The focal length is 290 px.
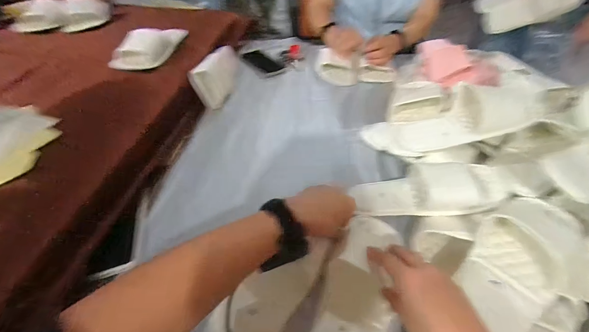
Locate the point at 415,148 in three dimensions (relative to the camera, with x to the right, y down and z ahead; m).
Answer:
(0.224, -0.032, 0.533)

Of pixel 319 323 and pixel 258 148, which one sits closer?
pixel 319 323

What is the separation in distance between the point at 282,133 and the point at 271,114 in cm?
7.4

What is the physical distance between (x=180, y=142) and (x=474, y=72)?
2.326ft

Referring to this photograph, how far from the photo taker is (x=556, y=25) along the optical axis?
921 millimetres

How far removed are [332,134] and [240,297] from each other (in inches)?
15.05

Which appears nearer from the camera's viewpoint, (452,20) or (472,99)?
(472,99)

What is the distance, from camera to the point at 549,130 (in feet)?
1.81

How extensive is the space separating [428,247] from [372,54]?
587 mm

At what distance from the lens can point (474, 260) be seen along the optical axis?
0.37 meters

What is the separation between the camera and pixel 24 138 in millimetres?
443

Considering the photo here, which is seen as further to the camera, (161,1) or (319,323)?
(161,1)

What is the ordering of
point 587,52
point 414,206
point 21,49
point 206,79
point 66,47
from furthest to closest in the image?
point 587,52 > point 66,47 > point 21,49 > point 206,79 > point 414,206

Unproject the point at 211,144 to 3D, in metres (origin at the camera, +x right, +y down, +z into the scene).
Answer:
(-0.175, -0.046, 0.601)

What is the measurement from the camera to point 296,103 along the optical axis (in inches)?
28.57

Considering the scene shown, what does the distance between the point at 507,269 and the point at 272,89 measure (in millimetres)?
607

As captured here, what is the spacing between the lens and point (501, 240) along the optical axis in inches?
14.96

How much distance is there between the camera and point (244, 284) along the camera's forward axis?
0.40 meters

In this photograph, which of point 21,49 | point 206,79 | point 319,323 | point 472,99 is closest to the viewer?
point 319,323

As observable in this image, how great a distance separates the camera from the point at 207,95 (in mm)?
632

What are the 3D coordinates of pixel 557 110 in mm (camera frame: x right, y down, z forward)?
(507, -107, 553)

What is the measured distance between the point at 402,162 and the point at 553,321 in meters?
0.31

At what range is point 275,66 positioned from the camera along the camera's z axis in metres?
0.85
